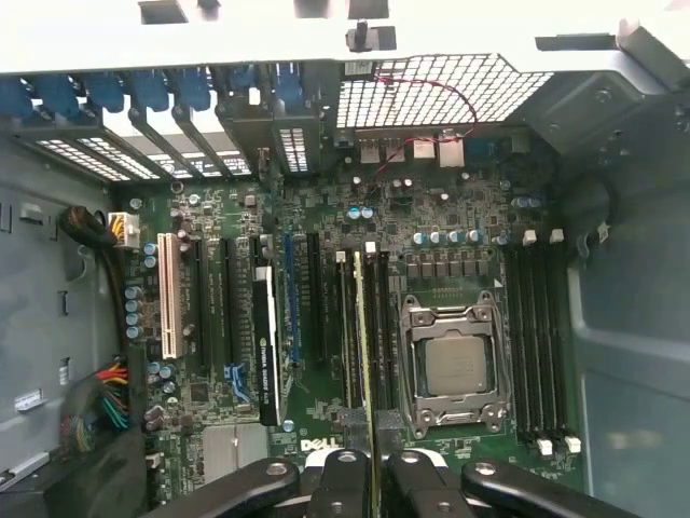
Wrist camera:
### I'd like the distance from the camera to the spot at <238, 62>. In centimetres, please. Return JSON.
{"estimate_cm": 16.2}

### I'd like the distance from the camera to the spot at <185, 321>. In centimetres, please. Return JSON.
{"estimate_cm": 30.1}

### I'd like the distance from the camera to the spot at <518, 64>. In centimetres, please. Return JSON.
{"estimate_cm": 18.0}

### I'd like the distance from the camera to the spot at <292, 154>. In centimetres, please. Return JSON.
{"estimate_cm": 26.0}

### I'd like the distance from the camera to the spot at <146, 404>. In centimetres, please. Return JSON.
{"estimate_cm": 29.4}

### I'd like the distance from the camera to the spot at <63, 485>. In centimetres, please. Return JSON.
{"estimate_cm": 19.5}

